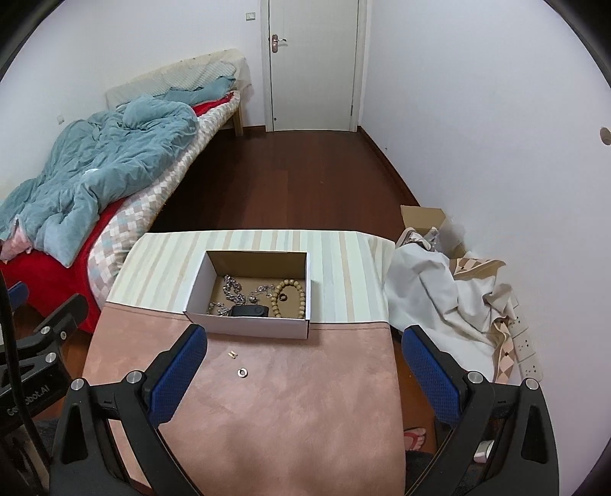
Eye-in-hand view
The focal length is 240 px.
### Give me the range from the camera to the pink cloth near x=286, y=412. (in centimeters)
Around 27.8 cm

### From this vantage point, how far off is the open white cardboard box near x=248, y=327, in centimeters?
Around 32.3 cm

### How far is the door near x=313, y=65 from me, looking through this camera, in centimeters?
Around 163.0 cm

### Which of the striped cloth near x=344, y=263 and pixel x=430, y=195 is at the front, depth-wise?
The striped cloth near x=344, y=263

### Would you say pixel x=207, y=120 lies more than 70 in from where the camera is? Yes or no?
No

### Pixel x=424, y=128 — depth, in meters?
Around 1.009 m

